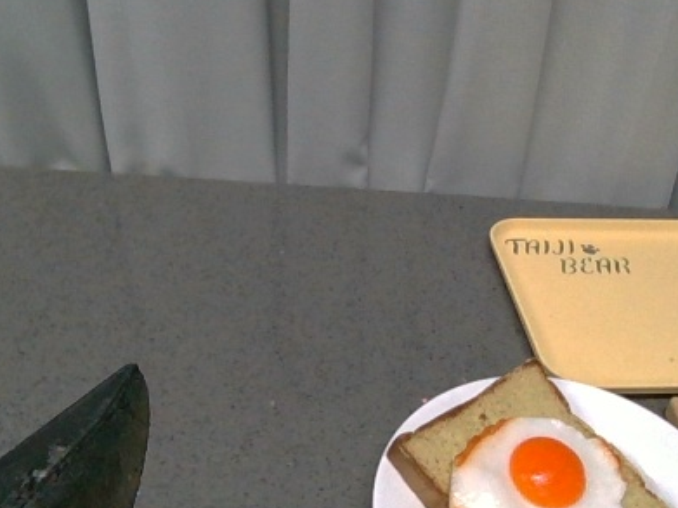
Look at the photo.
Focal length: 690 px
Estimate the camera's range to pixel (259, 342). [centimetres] 51.7 centimetres.
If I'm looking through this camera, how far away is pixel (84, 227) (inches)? 25.7 inches.
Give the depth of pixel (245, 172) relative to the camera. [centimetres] 73.2 centimetres.
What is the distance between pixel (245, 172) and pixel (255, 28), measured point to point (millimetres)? 152 millimetres.
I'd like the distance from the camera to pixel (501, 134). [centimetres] 68.7 centimetres.
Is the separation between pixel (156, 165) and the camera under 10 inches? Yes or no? No.
